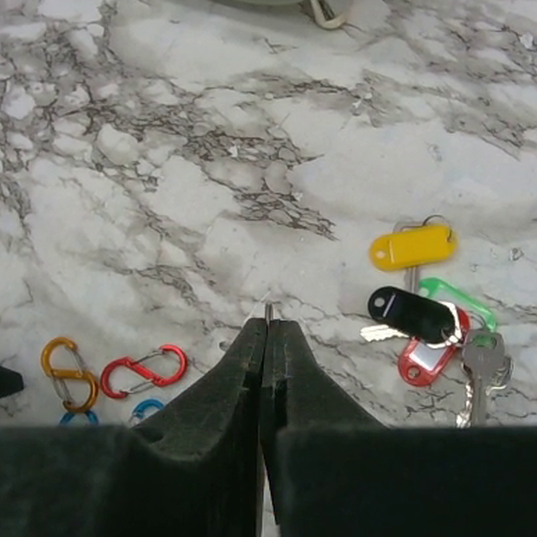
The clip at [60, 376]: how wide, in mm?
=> The real-world width of the clip at [60, 376] is close to 21 mm.
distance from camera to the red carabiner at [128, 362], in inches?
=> The depth of the red carabiner at [128, 362] is 12.3 in.
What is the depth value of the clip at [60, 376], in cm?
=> Along the camera's viewing axis, the clip at [60, 376] is 31.7 cm out.
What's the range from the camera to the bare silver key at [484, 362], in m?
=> The z-distance from the camera to the bare silver key at [484, 362] is 0.280 m.
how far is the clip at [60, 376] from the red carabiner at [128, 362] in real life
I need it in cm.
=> The distance of the red carabiner at [128, 362] from the clip at [60, 376] is about 4.3 cm.
